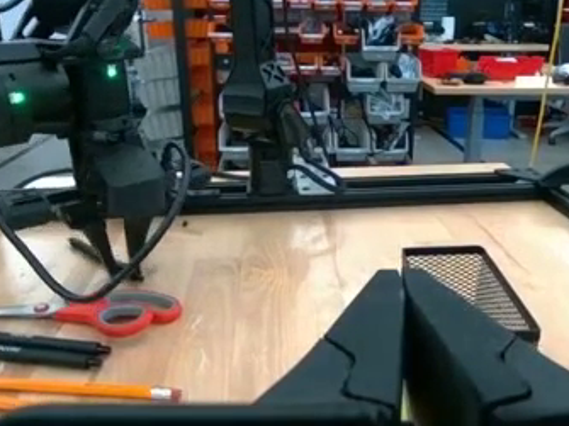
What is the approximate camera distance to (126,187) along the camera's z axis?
45.7cm

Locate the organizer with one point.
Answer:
(467, 284)

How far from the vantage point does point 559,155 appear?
145.40 inches

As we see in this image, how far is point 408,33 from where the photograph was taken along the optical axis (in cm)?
215.2

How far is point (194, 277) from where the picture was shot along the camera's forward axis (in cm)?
54.2

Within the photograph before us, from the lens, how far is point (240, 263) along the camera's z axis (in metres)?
0.566

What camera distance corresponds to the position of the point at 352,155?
7.532 ft

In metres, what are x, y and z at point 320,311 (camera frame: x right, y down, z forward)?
(0.032, 0.084, 0.474)

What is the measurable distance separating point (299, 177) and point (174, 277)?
250mm

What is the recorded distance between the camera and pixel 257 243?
609mm

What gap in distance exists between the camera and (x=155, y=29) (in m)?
2.580

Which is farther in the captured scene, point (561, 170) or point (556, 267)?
point (561, 170)

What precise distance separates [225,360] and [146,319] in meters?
0.082

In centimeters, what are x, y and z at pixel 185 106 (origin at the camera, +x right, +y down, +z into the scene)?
(-44.2, -49.1, 256.3)

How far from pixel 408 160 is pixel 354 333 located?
233.8cm

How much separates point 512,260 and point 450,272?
9.81 inches

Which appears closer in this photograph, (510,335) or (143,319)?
(510,335)

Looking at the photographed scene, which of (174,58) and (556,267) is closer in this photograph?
(556,267)
